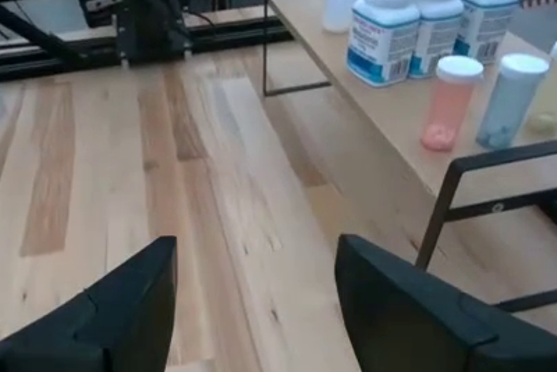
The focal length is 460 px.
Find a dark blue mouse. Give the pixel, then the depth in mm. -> not in the image
